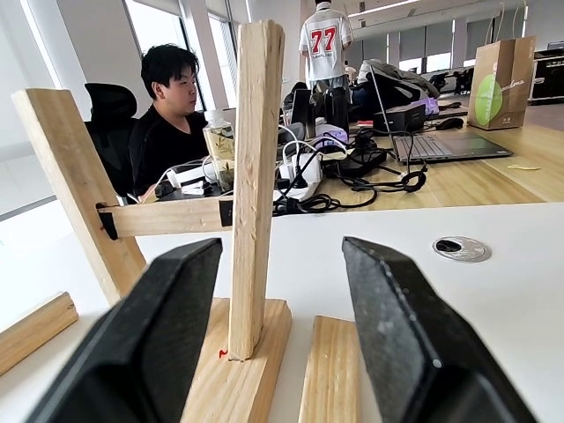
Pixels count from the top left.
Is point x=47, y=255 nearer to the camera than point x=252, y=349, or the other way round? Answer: Point x=252, y=349
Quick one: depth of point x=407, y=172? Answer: 643 mm
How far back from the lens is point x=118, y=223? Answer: 216 mm
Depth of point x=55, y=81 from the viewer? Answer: 1359 mm
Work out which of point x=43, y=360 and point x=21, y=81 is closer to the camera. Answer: Point x=43, y=360
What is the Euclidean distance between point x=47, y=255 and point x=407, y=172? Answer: 789 mm
